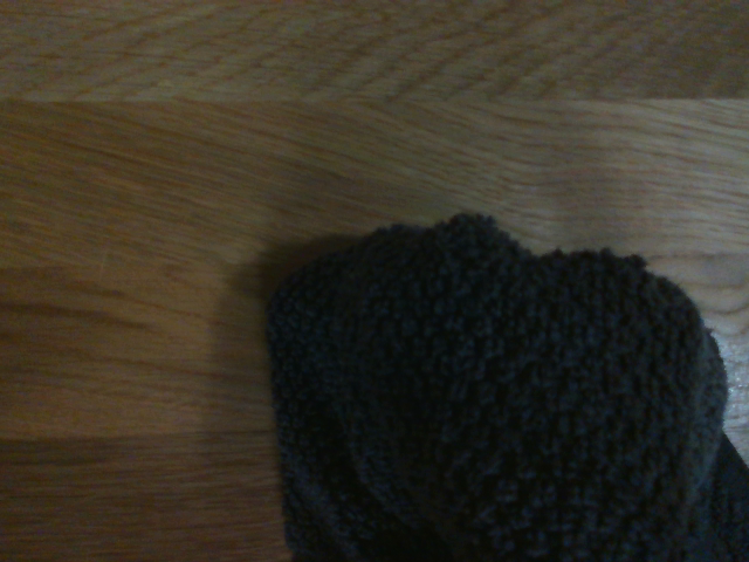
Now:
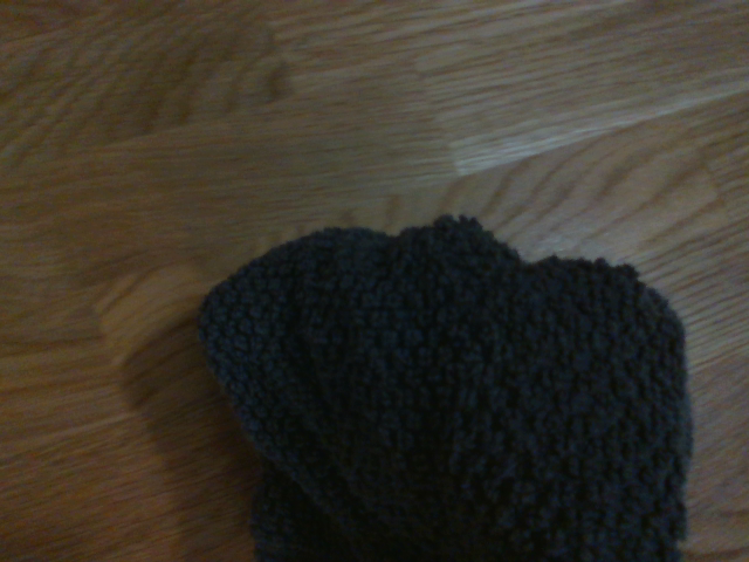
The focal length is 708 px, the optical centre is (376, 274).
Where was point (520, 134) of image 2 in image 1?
out of view
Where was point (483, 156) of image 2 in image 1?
out of view
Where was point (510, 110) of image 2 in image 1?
out of view
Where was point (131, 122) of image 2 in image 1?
[663, 78]
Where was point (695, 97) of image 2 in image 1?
out of view
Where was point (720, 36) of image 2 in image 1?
out of view
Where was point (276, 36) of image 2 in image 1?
out of view
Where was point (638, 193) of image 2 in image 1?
out of view
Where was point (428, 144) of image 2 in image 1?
out of view
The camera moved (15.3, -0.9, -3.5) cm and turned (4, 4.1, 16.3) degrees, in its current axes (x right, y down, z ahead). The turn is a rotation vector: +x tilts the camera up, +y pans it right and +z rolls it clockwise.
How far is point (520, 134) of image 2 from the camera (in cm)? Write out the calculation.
Same point in image 1: out of view, so can't triangulate
Depth ≈ 29.4 cm
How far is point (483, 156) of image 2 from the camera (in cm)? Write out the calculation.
Same point in image 1: out of view, so can't triangulate
Depth ≈ 29.1 cm
